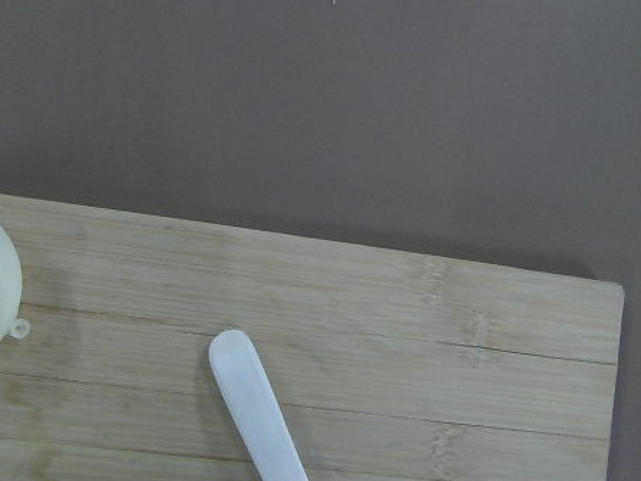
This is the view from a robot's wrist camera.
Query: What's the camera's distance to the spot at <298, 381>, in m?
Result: Its depth is about 0.258 m.
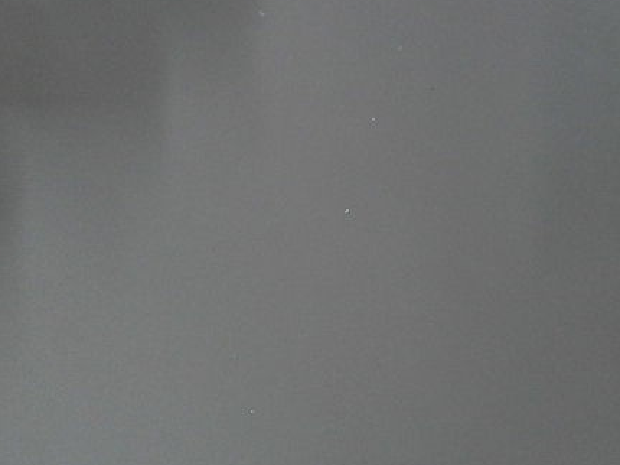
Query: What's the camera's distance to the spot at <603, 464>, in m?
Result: Its depth is about 0.311 m.
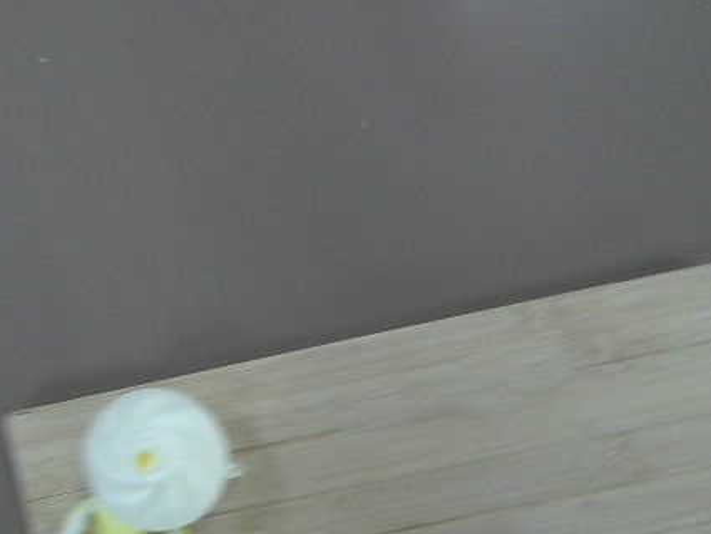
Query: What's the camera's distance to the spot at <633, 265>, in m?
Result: Its depth is about 0.366 m.
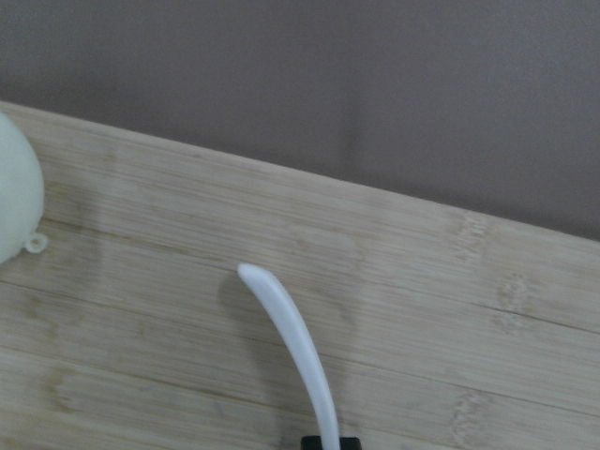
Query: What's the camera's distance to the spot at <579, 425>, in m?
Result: Its depth is about 0.163 m.
